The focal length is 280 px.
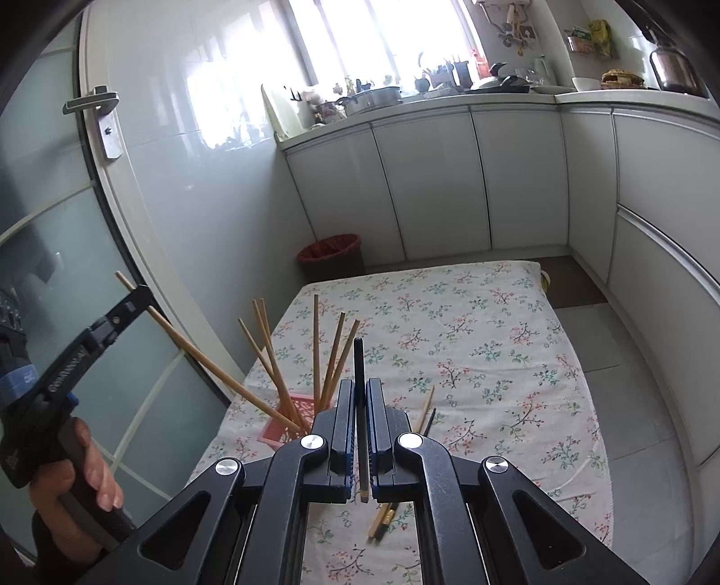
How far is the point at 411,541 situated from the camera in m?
0.225

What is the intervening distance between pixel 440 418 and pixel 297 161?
1.132 m

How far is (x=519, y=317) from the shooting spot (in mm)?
448

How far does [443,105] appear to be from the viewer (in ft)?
2.588

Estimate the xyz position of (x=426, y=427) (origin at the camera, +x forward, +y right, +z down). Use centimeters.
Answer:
(34.5, 8.7, 14.9)

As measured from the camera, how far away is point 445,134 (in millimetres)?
867

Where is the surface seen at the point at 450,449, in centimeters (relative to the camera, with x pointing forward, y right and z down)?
(30.7, 11.1, 16.8)

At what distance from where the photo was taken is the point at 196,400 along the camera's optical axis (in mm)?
462

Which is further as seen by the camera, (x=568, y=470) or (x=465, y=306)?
(x=465, y=306)

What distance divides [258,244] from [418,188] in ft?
2.175

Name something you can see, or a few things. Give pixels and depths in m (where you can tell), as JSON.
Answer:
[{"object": "black chopstick", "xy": [359, 360]}, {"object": "floral tablecloth", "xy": [495, 360], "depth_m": 0.398}, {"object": "glass door", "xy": [68, 270]}, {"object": "red bin", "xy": [331, 254]}]

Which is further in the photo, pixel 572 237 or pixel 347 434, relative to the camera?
pixel 572 237

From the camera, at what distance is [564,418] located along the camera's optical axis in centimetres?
27.4

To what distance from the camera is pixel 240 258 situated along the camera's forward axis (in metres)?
0.771

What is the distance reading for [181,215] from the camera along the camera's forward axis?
0.546 metres

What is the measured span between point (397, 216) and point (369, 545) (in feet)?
3.717

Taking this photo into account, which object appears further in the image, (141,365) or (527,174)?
(527,174)

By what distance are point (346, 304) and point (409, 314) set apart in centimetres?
16.1
